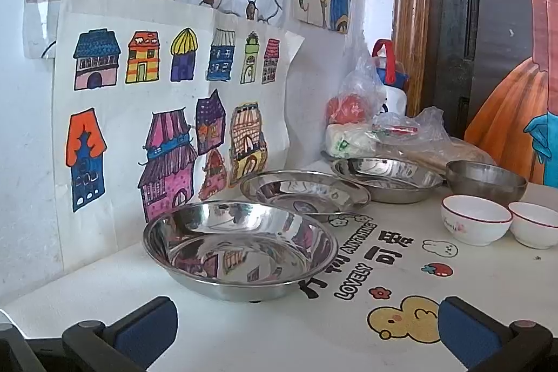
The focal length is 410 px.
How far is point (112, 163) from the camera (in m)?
0.332
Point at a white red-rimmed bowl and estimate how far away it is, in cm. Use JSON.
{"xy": [475, 222], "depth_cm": 41.7}
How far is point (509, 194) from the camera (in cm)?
51.5
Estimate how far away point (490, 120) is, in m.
0.991
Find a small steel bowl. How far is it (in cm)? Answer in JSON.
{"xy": [319, 195], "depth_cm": 54.4}
